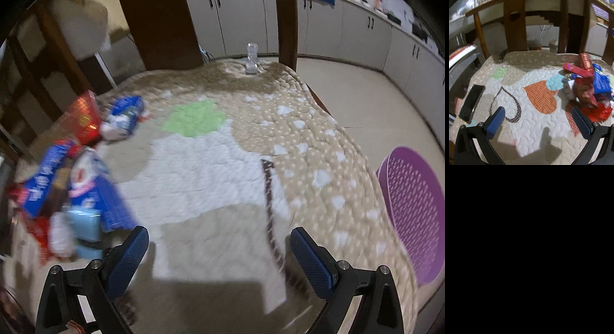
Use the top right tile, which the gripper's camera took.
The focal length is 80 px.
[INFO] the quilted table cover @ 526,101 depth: 8.3 inches.
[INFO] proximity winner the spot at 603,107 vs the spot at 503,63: The spot at 603,107.
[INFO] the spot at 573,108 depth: 3.6 inches.
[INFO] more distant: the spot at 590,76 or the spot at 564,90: The spot at 564,90.
